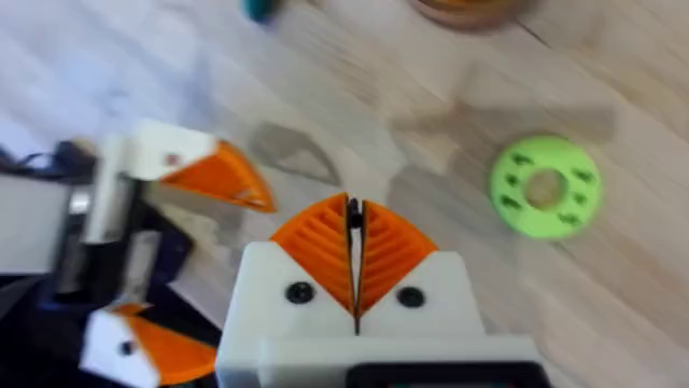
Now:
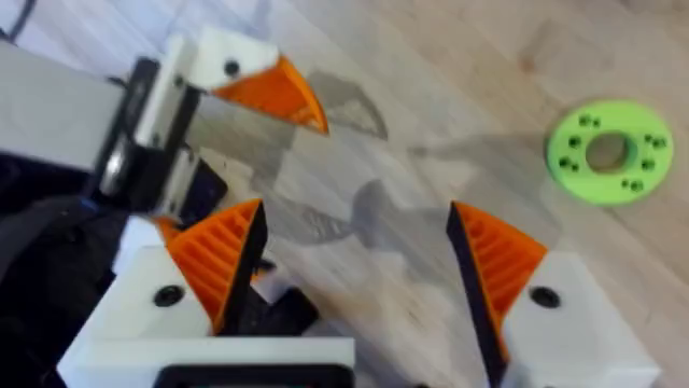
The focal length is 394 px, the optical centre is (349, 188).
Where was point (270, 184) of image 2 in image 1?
[235, 235]
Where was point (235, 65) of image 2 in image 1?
[175, 157]
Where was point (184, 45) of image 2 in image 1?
[117, 143]
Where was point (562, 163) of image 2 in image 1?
[504, 201]
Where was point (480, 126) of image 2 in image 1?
[425, 167]
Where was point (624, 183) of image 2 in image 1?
[563, 218]
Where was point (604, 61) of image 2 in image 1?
[533, 100]
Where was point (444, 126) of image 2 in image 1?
[391, 169]
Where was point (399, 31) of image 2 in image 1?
[341, 81]
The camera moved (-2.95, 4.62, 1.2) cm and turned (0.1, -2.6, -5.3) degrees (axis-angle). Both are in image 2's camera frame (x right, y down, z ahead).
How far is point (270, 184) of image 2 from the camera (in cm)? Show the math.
Same point in image 1: (235, 235)
Lens distortion: small
Without the rotation = (235, 235) rotated by (-0.1, 2.6, 5.3) degrees = (250, 225)
Parallax in y = 225 - 184 = 41 px
Pixels from centre = 225 - 188 = 37 px
Depth = (focal length × move down - pixels from centre × move ahead) / parallax = (394 × 4.62 - 37 × 1.2) / 41 = (1820.28 - 44.4) / 41 = 1775.88 / 41 = 43.3 cm
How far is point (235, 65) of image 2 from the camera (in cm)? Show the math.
Same point in image 1: (175, 157)
Lens distortion: small
Without the rotation = (175, 157) rotated by (-0.1, 2.6, 5.3) degrees = (199, 143)
Parallax in y = 143 - 65 = 78 px
Pixels from centre = 143 - 188 = -45 px
Depth = (focal length × move down - pixels from centre × move ahead) / parallax = (394 × 4.62 - (-45) × 1.2) / 78 = (1820.28 - (-54)) / 78 = 1874.28 / 78 = 24.0 cm
